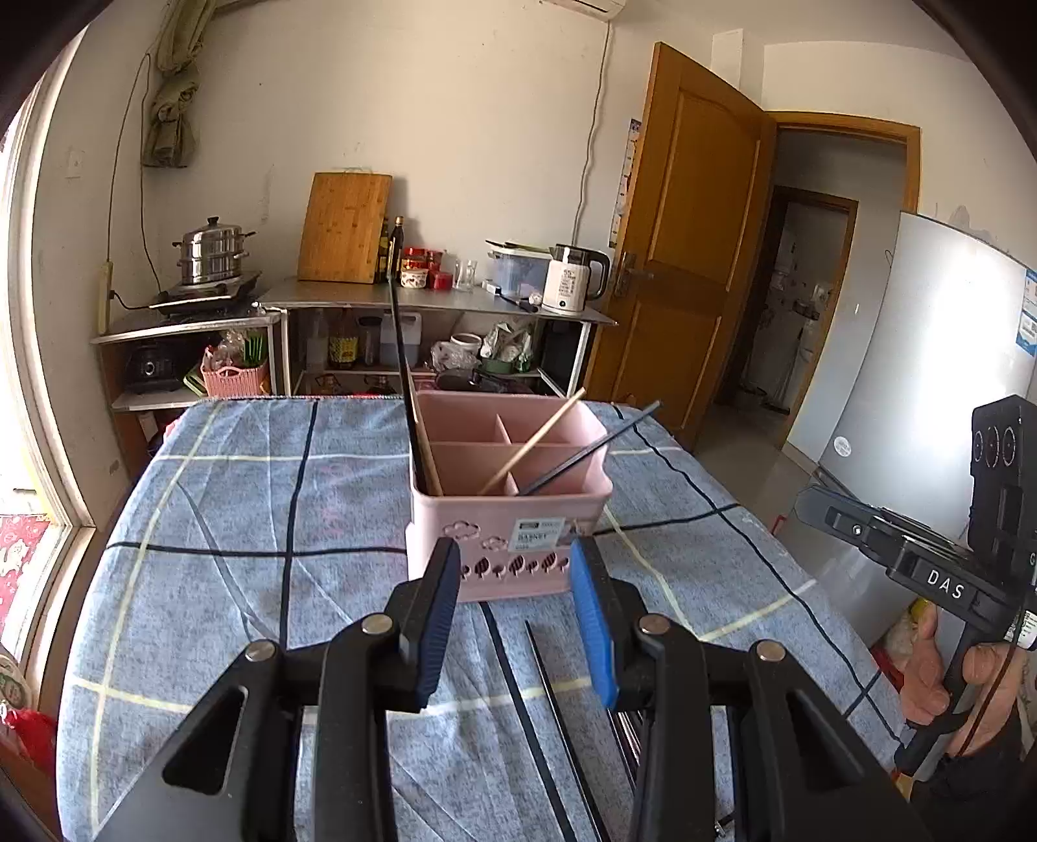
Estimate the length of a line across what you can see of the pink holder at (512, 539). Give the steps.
True size ≈ 17.0 cm
Edges: (503, 598), (516, 395)
Size in pixels = √((516 - 503)² + (598 - 395)²) = 203 px
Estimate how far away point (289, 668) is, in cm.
6.3
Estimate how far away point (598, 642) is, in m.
0.075
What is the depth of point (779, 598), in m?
0.340
